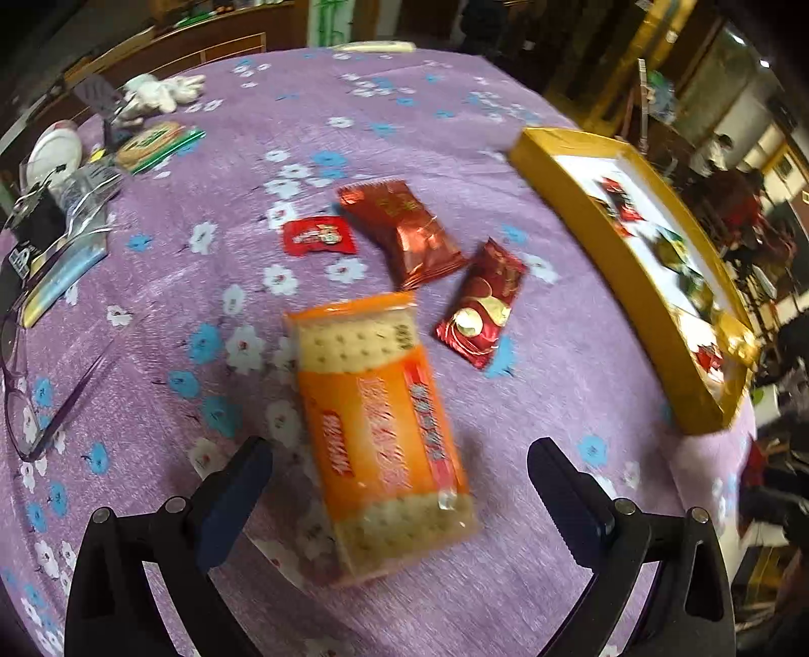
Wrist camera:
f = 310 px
Starting from the centre of the picture, which direction leads toward the gold-rimmed tray at pixel (571,202), right or left? right
Which side border of the image, left or right, has more space between it and the gold-rimmed tray at pixel (571,202)? left
